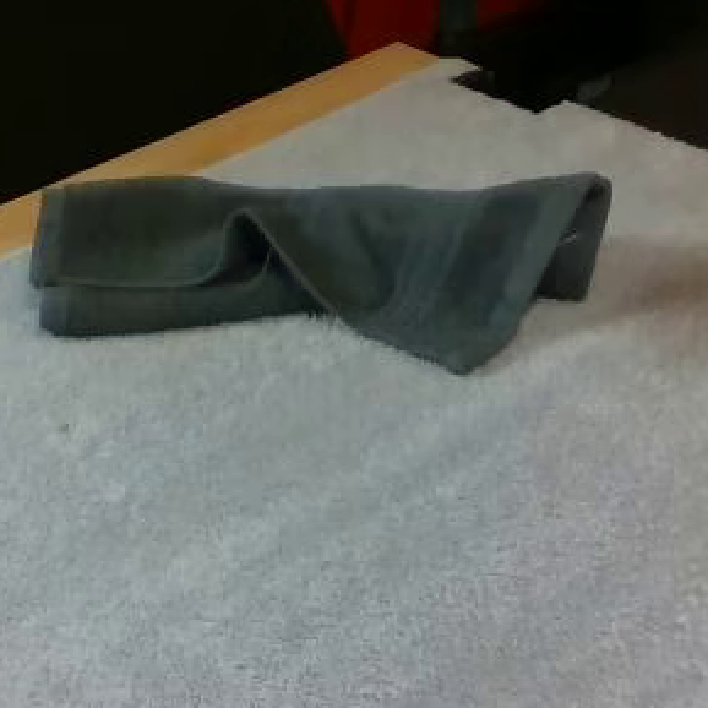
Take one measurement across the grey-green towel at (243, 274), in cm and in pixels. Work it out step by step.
Actual size ≈ 24.9 cm
Edge pixels: (30, 276), (591, 272)
Apparent size = √((591 − 30)² + (276 − 272)²) = 561 px
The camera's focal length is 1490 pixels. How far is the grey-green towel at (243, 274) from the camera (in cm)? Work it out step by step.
Depth = focal length × actual size / apparent size = 1490 × 24.9 / 561 = 66.1 cm
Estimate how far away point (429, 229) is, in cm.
66.3
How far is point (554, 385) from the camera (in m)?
0.593
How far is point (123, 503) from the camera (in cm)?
55.7
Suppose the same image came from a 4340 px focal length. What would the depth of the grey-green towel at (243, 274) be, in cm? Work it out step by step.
Depth = focal length × actual size / apparent size = 4340 × 24.9 / 561 = 192.6 cm
